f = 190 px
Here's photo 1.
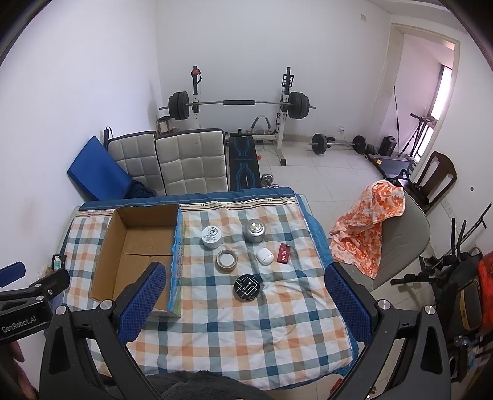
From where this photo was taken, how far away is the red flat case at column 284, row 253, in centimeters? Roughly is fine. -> 59 cm
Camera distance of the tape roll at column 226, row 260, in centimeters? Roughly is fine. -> 56 cm
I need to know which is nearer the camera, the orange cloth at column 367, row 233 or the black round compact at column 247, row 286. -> the black round compact
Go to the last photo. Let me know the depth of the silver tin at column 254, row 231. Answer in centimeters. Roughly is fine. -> 61 cm
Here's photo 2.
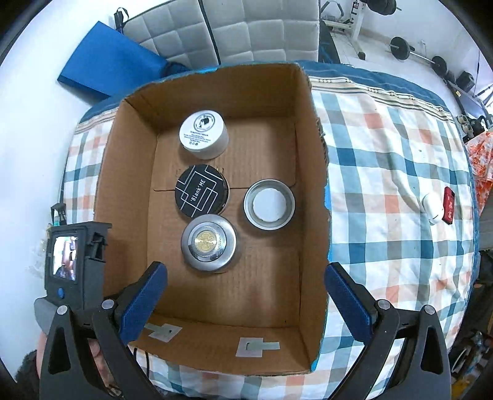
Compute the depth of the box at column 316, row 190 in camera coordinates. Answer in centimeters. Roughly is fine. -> 17 cm
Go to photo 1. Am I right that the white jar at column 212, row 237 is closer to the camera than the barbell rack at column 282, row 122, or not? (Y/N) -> Y
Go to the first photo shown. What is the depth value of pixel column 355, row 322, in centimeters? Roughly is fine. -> 7 cm
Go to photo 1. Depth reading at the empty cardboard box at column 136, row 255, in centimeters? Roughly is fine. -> 56 cm
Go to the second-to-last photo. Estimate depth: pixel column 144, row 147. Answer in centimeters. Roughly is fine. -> 100 cm
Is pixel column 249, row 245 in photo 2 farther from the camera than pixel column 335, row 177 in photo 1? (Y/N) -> N
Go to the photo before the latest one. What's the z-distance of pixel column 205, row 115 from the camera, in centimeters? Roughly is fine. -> 205 cm
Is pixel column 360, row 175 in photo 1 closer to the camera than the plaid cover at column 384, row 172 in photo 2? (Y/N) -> N
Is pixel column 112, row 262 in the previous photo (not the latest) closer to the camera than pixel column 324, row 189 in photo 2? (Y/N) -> N
